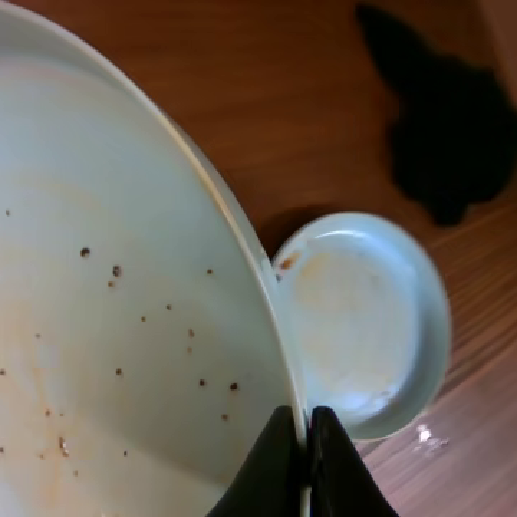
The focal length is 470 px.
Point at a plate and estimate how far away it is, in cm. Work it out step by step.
Pixel: (362, 300)
Edge pixels: (343, 213), (395, 431)
Span in the image = sqrt((395 - 343)^2 + (431 - 213)^2) = 224 px
Physical span: about 18.7 cm
Depth = focal length * physical span / span in the image = 470 * 18.7 / 224 = 39.2 cm
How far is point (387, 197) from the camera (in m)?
0.449
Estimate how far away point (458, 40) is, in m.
0.554
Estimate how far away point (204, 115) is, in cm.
36.8
